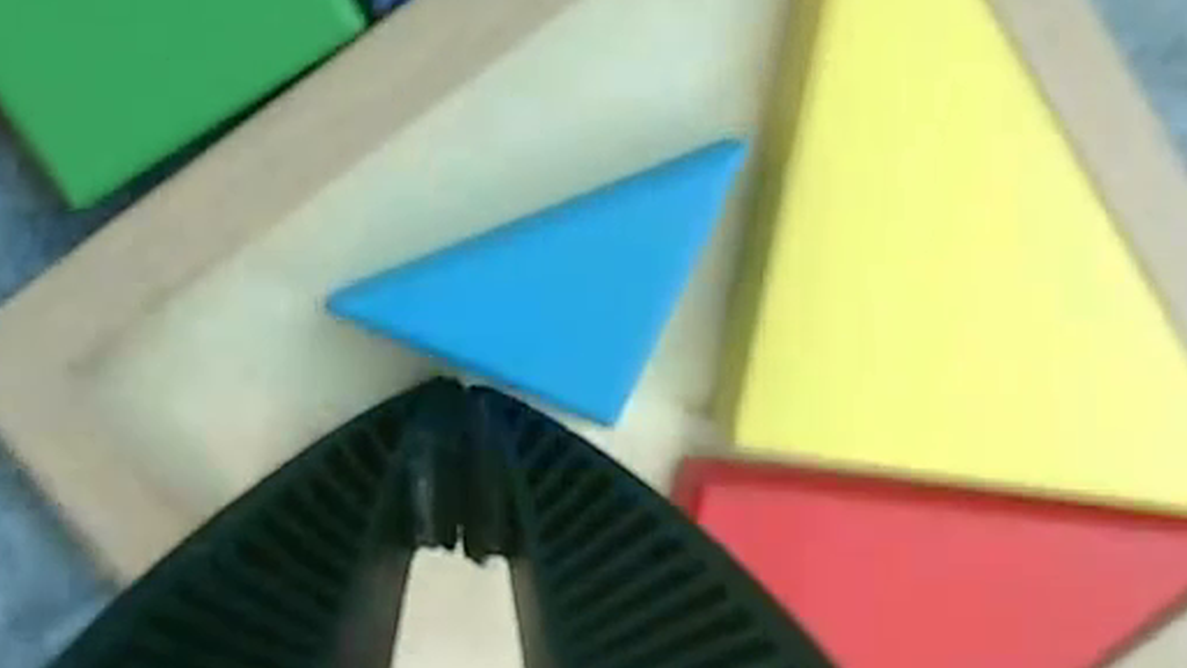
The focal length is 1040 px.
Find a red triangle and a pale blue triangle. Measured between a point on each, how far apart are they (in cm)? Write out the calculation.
Red triangle: at (921, 569), depth ≈ 11.9 cm
Pale blue triangle: at (562, 291), depth ≈ 11.2 cm
Gap across the image ≈ 5.2 cm
Depth gap = 11.9 - 11.2 = 0.7 cm
Distance = sqrt(gap across the image^2 + depth gap^2) = sqrt(5.2^2 + 0.7^2) = 5.2 cm
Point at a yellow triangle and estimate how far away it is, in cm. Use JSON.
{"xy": [967, 281], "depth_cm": 11.4}
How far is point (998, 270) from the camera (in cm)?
11.4
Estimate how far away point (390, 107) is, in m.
0.106
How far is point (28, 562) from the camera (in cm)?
11.5
